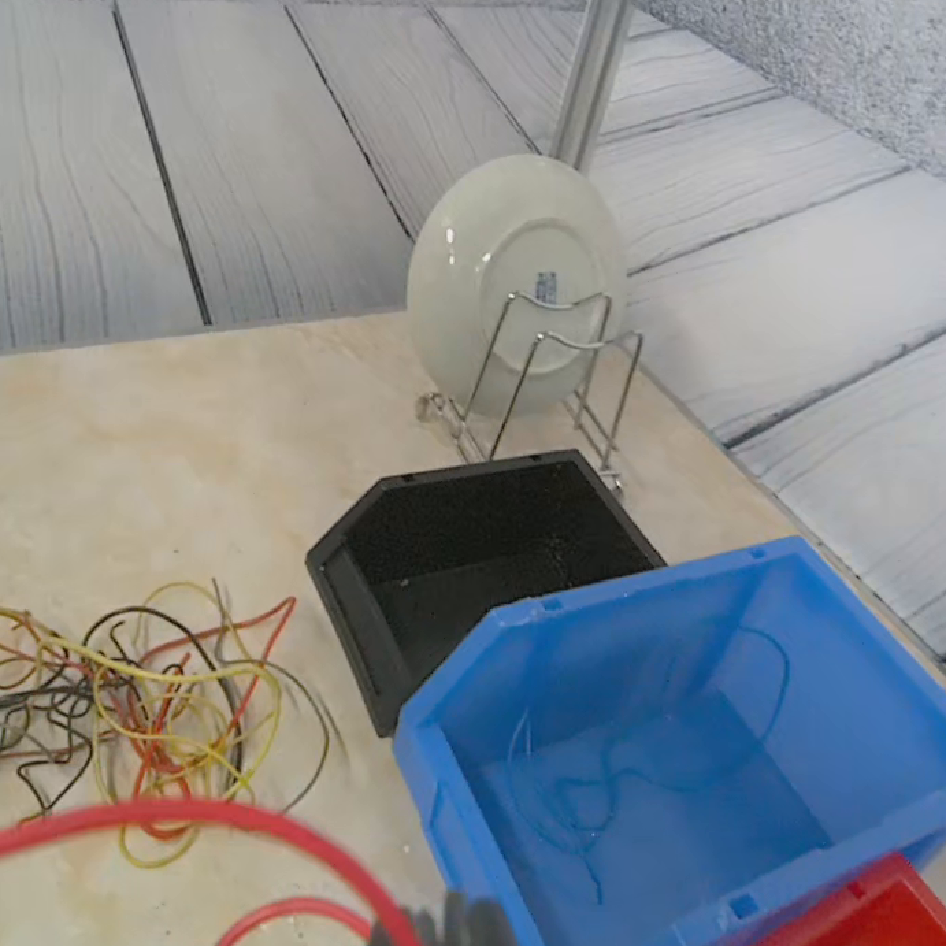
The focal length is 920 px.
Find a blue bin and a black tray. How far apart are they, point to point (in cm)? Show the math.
Blue bin: at (681, 741), depth ~ 51.8 cm
Black tray: at (452, 541), depth ~ 57.0 cm
Gap in the image plane ~ 16.0 cm
Depth gap = 57.0 - 51.8 = 5.2 cm
Total distance = sqrt(gap in the image plane**2 + depth gap**2) = sqrt(16.0**2 + 5.2**2) = 16.8 cm
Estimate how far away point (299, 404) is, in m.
0.682
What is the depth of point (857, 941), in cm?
42.0
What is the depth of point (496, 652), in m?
0.426
